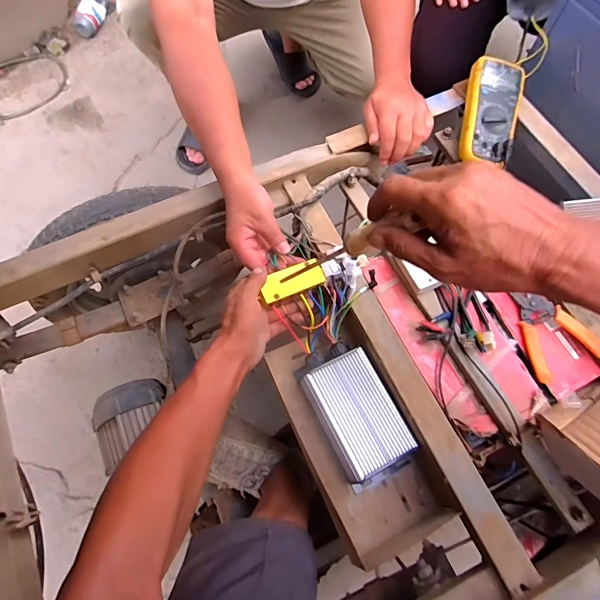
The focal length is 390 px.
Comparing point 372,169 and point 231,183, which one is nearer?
point 231,183

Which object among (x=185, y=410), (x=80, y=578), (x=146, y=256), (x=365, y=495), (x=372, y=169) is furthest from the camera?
(x=372, y=169)

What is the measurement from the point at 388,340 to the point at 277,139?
0.839 m

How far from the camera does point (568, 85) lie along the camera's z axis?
0.658 metres

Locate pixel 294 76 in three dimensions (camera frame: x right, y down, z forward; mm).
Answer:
(-18, -704, 1233)

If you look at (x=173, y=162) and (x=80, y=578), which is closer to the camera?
(x=80, y=578)

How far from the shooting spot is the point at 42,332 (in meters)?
0.712

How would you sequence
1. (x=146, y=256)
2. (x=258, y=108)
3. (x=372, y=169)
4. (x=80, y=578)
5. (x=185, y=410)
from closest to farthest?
(x=80, y=578) → (x=185, y=410) → (x=146, y=256) → (x=372, y=169) → (x=258, y=108)

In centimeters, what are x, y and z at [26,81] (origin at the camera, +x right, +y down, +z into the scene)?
(-90.1, -71.8, 128.8)

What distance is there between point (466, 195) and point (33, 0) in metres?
1.630

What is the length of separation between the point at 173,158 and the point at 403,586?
1.183 metres

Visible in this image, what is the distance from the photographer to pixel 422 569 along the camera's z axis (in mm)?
494

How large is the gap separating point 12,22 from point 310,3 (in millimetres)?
1036

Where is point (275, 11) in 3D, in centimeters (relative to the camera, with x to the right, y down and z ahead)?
(-5.7, -65.9, 89.3)

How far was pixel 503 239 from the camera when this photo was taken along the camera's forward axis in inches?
10.14

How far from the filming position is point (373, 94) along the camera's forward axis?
24.82 inches

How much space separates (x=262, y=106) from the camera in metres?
1.106

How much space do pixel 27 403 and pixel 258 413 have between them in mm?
576

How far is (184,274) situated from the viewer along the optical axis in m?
0.763

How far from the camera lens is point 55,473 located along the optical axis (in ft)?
3.121

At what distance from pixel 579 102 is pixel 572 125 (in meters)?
0.041

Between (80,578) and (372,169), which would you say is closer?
(80,578)

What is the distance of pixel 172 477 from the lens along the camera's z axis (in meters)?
0.323
